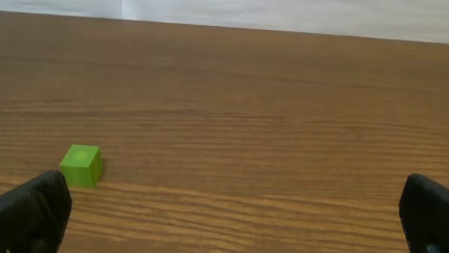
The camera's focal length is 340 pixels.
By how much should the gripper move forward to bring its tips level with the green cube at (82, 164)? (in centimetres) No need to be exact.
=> Still 16 cm.
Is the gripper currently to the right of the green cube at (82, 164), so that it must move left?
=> yes
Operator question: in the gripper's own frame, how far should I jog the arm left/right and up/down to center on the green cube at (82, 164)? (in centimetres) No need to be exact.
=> You'd move 14 cm left and 13 cm down.
